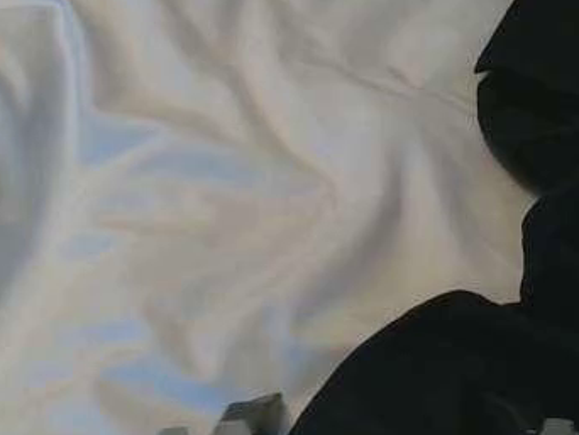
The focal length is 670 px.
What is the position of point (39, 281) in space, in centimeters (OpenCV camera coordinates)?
(-9.8, 2.6, 27.0)

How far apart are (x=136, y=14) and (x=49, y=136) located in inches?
4.86

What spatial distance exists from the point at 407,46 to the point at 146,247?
25.5cm

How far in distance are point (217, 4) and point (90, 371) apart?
0.294 metres

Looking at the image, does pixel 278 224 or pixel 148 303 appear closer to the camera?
pixel 148 303

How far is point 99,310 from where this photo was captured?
24.7 cm

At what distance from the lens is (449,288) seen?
9.97 inches

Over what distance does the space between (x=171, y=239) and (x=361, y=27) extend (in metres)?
0.251

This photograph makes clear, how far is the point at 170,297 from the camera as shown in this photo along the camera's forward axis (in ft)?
0.816

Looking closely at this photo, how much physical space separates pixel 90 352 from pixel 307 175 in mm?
128

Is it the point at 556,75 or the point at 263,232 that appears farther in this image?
the point at 556,75

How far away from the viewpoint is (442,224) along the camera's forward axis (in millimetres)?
283

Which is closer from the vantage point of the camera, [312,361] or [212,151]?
[312,361]

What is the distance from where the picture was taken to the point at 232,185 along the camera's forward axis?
30.3 cm

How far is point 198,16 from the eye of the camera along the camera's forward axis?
0.432 metres

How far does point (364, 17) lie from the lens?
0.474m

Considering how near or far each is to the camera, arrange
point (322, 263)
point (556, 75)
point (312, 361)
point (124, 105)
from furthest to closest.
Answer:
point (556, 75), point (124, 105), point (322, 263), point (312, 361)

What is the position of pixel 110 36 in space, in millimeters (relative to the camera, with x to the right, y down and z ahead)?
(-101, -102, 397)

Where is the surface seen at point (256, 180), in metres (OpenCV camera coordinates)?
(-0.014, -0.016, 0.306)

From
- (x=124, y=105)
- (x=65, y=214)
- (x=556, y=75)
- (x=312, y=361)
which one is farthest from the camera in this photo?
(x=556, y=75)

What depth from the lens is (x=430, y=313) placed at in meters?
0.234

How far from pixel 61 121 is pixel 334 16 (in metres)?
0.213

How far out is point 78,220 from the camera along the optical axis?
292mm
